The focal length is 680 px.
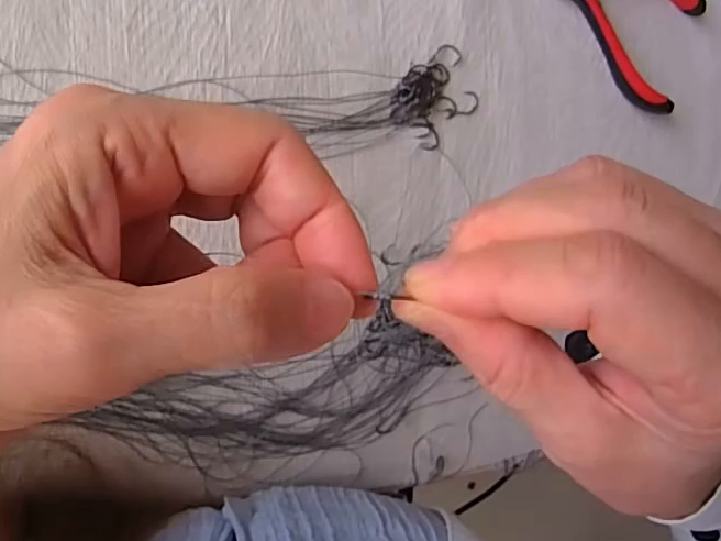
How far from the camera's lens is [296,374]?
273mm

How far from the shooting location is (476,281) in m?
0.13

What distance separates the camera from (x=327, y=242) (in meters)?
0.14

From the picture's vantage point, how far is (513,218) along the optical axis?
5.16 inches

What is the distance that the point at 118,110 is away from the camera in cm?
11.9

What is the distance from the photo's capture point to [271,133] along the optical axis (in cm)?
13.4

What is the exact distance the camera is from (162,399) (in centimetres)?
25.7
